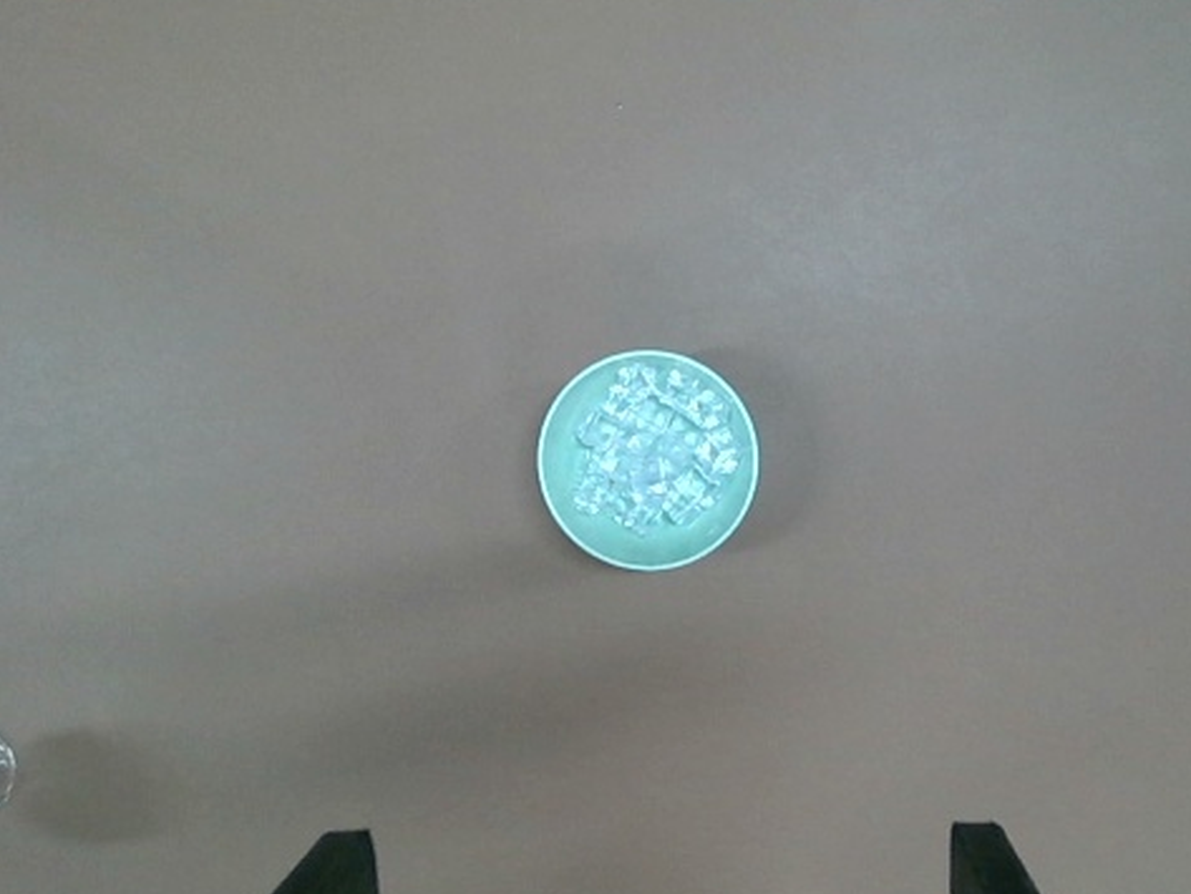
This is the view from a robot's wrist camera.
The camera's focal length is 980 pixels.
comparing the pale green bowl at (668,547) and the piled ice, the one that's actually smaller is the piled ice.
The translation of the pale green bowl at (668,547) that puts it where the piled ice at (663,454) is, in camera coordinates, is 0.3cm left, 5.9cm up and 0.2cm forward.
